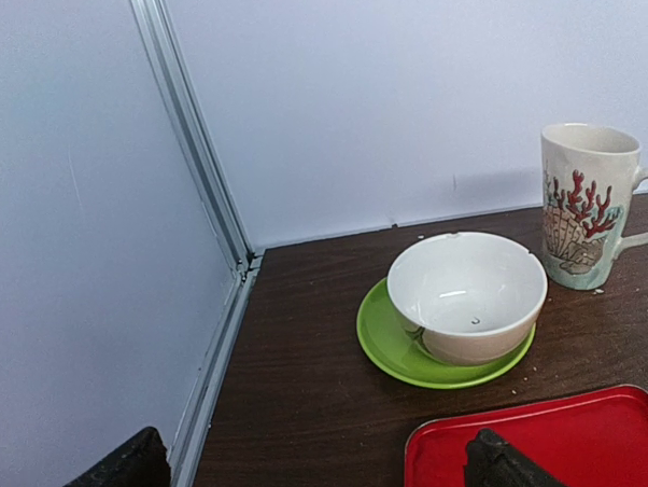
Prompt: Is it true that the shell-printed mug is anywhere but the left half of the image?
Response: Yes

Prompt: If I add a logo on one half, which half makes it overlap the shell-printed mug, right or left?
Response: Right

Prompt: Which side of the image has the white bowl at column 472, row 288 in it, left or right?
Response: Right

